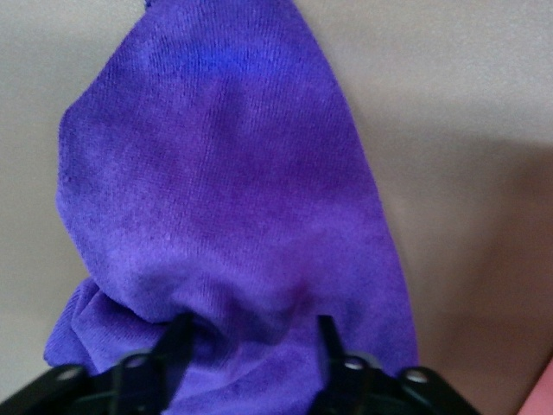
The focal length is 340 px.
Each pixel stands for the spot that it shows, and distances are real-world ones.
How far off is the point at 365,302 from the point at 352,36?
0.355 ft

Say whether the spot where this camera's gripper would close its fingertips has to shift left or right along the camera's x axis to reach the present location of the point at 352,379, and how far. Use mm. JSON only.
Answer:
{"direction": "right", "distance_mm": 34}

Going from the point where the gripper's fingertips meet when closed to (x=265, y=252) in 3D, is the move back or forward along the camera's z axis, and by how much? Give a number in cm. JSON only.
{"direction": "back", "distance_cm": 3.2}

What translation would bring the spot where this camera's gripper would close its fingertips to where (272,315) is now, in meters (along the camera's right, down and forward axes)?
(0.008, -0.015, -0.022)

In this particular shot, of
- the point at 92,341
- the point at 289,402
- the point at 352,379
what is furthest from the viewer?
the point at 289,402

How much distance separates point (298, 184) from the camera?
12.6 cm

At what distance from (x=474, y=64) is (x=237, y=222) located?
0.343 ft

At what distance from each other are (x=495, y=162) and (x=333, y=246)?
7.4cm

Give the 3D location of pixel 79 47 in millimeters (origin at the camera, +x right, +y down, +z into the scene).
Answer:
(-77, -62, 127)

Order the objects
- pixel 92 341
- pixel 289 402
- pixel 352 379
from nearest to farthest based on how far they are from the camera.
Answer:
pixel 352 379, pixel 92 341, pixel 289 402

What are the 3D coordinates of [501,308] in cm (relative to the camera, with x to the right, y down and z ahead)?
(10.9, 4.8, 16.1)

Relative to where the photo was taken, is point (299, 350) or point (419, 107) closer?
point (419, 107)

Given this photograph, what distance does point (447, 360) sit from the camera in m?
0.18

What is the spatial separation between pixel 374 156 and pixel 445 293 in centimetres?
7.8

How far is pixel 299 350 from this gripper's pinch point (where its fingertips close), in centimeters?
2.3

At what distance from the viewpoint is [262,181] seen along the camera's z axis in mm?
125

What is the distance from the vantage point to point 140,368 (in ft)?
0.36

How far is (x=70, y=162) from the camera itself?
123mm

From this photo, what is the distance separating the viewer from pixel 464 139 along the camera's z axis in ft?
0.43

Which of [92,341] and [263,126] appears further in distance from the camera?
[92,341]

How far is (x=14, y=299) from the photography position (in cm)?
18.1

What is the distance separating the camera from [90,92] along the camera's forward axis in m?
0.12

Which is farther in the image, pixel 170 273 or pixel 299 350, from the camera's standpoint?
pixel 299 350

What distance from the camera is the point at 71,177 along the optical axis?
124 mm

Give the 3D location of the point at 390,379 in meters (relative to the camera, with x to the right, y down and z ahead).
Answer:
(0.037, 0.057, 0.111)

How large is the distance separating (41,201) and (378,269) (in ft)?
0.52

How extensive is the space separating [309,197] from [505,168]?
81 millimetres
